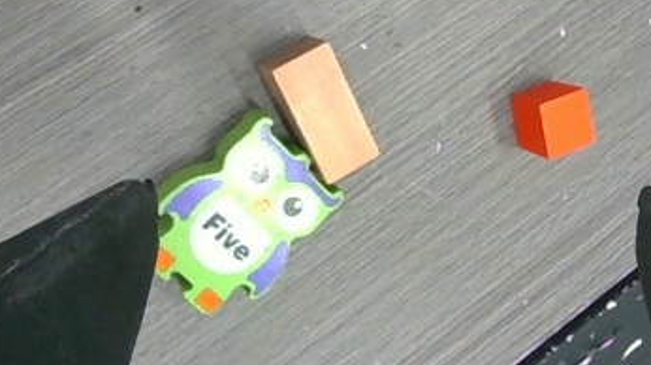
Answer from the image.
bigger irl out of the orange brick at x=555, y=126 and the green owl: the green owl
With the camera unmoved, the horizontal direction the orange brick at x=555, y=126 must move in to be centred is left.
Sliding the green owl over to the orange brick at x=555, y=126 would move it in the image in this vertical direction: up.
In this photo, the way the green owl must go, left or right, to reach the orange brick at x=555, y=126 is right.
